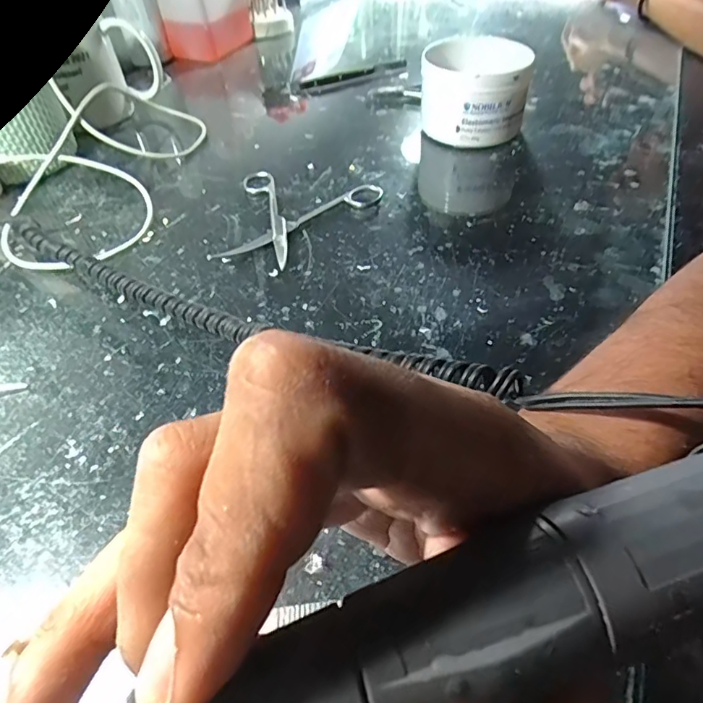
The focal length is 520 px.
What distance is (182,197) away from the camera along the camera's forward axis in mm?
415

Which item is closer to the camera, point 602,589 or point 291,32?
point 602,589

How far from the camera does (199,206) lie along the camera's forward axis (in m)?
0.407

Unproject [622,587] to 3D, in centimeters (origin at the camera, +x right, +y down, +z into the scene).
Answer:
(4.2, 3.6, 8.0)

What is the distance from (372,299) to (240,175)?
19.4cm

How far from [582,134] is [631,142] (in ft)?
0.132

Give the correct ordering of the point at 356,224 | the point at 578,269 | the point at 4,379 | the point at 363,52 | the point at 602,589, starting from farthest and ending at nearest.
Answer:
the point at 363,52 → the point at 356,224 → the point at 578,269 → the point at 4,379 → the point at 602,589

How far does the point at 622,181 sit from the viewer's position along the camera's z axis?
391 mm

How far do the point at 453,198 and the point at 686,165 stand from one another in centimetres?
18.9

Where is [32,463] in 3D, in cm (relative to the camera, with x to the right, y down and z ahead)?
(-15.3, 5.4, 25.7)

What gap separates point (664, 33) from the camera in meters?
0.649

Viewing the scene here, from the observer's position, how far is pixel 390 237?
364 millimetres

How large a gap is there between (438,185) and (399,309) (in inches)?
8.70

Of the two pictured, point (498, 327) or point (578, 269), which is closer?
point (498, 327)

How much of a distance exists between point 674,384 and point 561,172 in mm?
284

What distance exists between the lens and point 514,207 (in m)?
0.380

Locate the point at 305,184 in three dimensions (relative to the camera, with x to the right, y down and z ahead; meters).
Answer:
(-0.037, -0.135, 0.421)

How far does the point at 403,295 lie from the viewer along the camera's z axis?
0.322m

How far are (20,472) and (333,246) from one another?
0.222 metres

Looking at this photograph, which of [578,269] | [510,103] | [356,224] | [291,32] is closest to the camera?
[578,269]

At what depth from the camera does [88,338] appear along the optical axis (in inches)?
12.44

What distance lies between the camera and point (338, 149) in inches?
17.97
